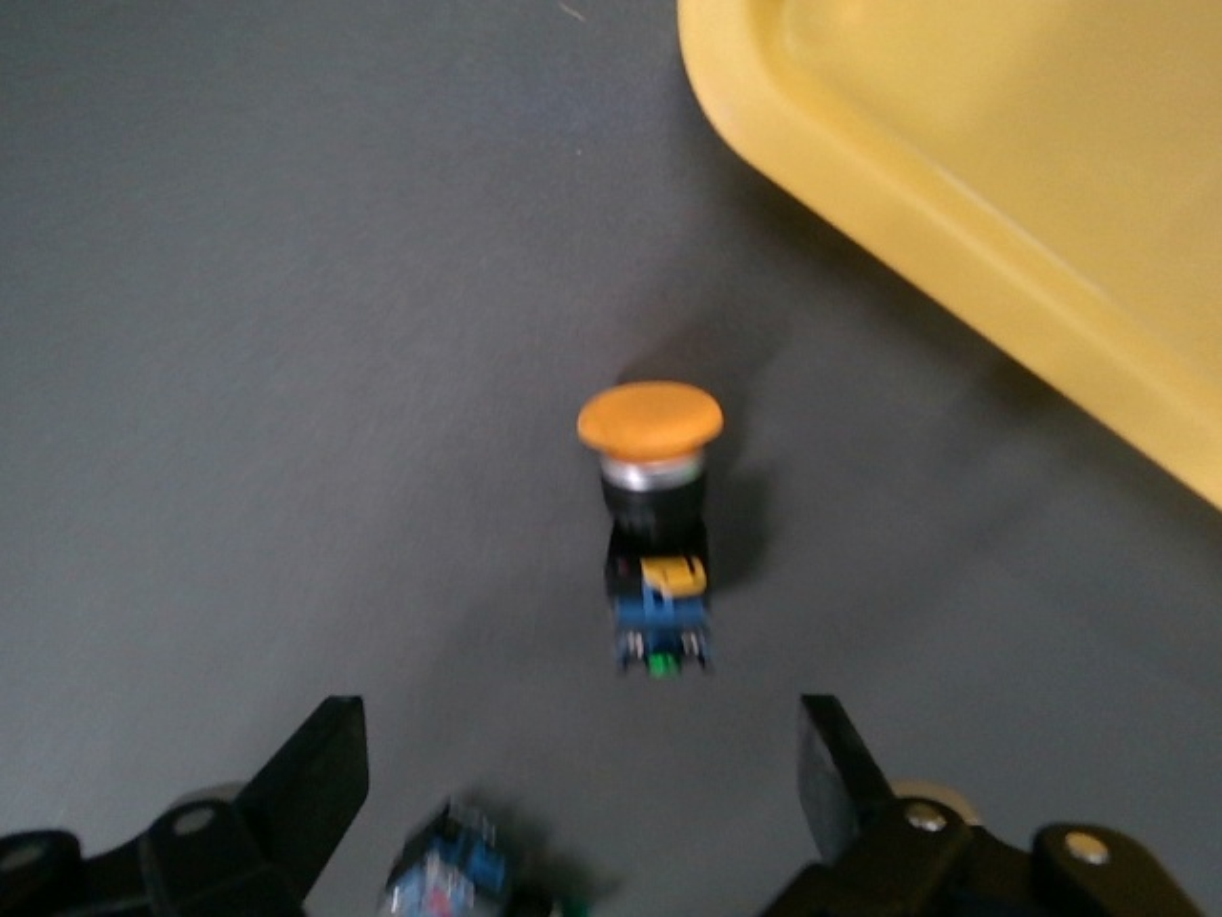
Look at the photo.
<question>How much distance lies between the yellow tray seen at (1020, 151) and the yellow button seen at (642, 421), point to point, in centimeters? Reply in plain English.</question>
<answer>In the real scene, the yellow tray seen at (1020, 151) and the yellow button seen at (642, 421) are separated by 11.6 cm, point to point.</answer>
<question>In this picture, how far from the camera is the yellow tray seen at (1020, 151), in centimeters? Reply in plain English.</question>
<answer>The estimated depth of the yellow tray seen at (1020, 151) from the camera is 18.3 cm.</answer>
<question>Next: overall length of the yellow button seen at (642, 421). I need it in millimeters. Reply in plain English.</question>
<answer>The true length of the yellow button seen at (642, 421), not its pixel size, is 37 mm.</answer>
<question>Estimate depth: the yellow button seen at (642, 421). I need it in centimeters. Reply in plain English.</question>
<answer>The camera is separated from the yellow button seen at (642, 421) by 18.8 cm.</answer>
